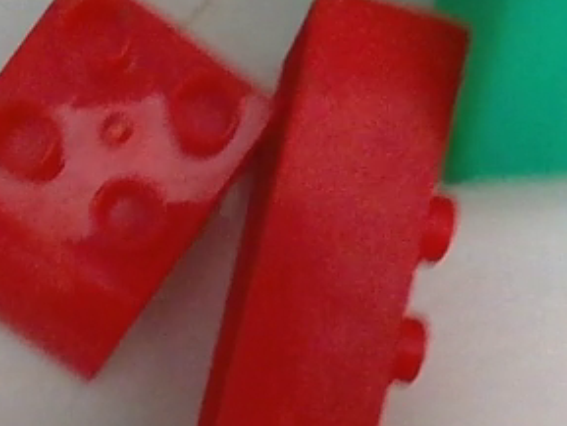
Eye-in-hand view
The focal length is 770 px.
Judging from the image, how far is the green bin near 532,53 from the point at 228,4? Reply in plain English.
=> The distance is about 0.055 metres.
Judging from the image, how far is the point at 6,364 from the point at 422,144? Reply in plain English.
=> The distance is about 0.069 metres.
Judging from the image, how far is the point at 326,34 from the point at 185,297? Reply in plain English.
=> The distance is about 0.047 metres.
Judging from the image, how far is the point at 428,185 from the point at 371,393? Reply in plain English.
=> The distance is about 0.025 metres.
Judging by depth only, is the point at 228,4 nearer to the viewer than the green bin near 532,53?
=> no
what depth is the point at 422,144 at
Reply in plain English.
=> Approximately 0.093 metres.
